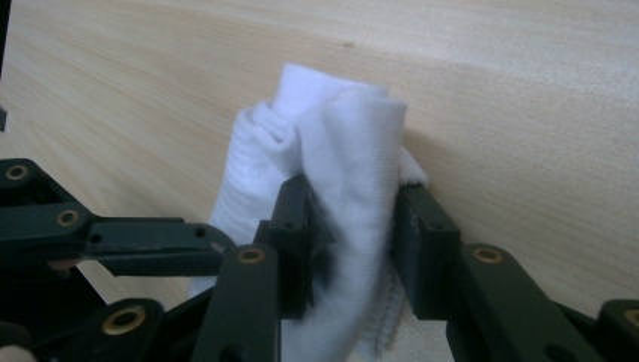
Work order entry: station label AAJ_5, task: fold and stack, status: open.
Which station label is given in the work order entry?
AAJ_5

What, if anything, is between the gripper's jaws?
A piece of white fabric

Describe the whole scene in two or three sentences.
A dark gripper with jointed arms and brass-coloured pivots reaches in from the lower part of the photo. Its two jaws are closed around a folded or bunched piece of white fabric. Beneath it is a light surface with a wood-grain pattern.

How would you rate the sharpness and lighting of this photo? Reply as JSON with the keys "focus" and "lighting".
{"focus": "somewhat soft", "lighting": "moderate, with soft shadows"}

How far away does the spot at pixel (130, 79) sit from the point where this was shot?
0.201 m

